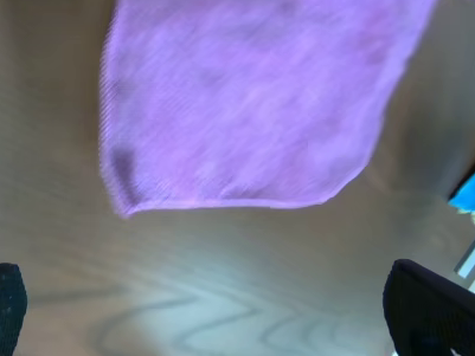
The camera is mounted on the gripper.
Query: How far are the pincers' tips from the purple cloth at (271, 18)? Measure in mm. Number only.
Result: 205
